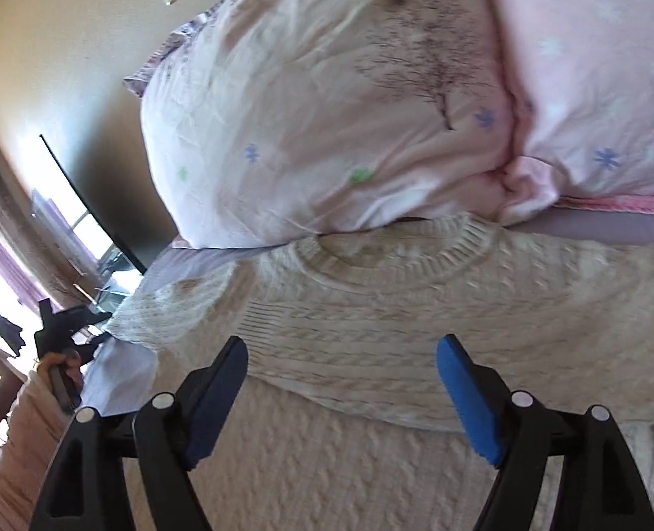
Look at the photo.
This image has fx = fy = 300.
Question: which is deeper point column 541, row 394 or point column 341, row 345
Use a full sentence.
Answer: Of point column 541, row 394 and point column 341, row 345, the more remote from the camera is point column 341, row 345.

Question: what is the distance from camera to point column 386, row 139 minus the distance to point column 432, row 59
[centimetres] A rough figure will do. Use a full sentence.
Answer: Depth-wise, point column 386, row 139 exceeds point column 432, row 59 by 5 cm.

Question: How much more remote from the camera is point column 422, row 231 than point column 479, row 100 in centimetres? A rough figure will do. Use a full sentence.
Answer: Measured from the camera, point column 422, row 231 sits behind point column 479, row 100 by 7 cm.

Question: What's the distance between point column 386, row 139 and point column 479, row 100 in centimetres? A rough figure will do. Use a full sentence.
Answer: In the real scene, point column 386, row 139 and point column 479, row 100 are separated by 10 cm, point to point.

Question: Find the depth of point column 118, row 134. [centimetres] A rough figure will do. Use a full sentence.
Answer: From the lens, point column 118, row 134 is about 55 cm away.

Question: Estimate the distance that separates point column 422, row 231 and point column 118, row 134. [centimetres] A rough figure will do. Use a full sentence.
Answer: The estimated distance from point column 118, row 134 to point column 422, row 231 is 71 cm.

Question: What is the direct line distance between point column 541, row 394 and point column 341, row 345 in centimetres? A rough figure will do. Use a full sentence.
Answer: As the crow flies, point column 541, row 394 to point column 341, row 345 is 15 cm.

